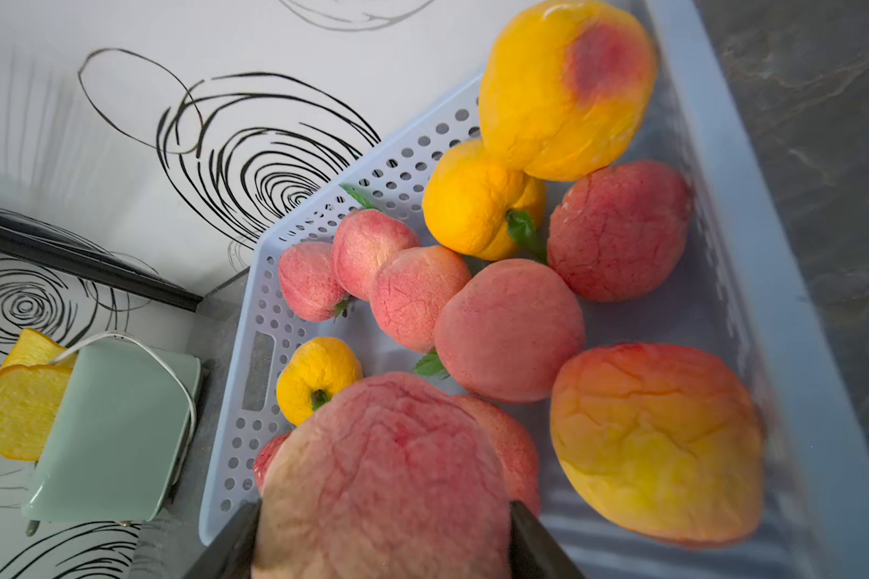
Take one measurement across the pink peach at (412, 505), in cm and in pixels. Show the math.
True span ≈ 5.7 cm
Opposite edges: (262, 505), (508, 505)
Span in the image = 508 - 262 = 246 px
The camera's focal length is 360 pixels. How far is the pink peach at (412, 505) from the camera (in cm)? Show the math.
Distance = focal length · true span / span in the image = 360 · 5.7 / 246 = 8.3 cm
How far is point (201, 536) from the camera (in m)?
0.28
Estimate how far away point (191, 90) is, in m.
0.37
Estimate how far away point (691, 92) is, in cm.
12.2
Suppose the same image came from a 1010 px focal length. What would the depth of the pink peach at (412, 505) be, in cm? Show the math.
Distance = focal length · true span / span in the image = 1010 · 5.7 / 246 = 23.4 cm
